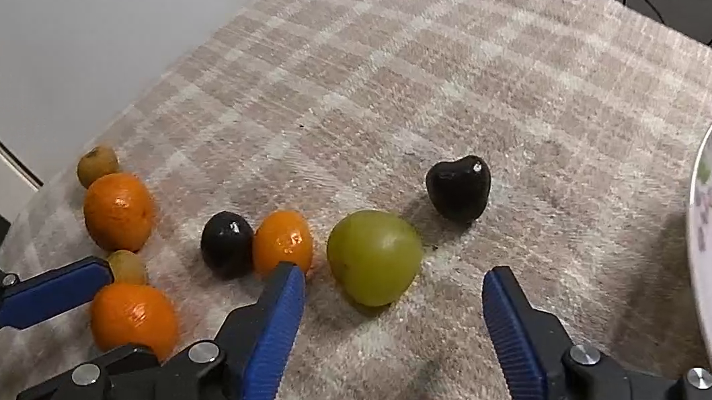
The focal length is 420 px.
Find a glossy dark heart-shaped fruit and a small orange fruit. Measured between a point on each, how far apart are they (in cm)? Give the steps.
Glossy dark heart-shaped fruit: pixel (459, 188), depth ≈ 15.2 cm
Small orange fruit: pixel (283, 243), depth ≈ 14.9 cm
Offset in the image plane ≈ 6.9 cm
Depth offset = 15.2 - 14.9 = 0.3 cm
Straight-line distance = sqrt(offset in the image plane^2 + depth offset^2) = sqrt(6.9^2 + 0.3^2) = 6.9 cm
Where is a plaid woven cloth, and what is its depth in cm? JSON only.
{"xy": [454, 67], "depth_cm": 21.5}
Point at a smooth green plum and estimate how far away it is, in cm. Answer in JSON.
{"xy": [375, 257], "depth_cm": 13.6}
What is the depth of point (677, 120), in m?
0.17
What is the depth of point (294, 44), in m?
0.26
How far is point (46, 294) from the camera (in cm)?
11.7
